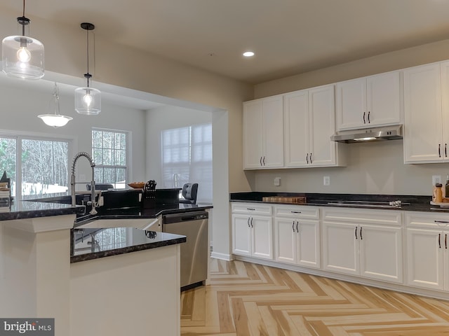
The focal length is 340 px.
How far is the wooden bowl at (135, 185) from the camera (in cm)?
391.4
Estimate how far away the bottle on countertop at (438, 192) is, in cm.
352.0
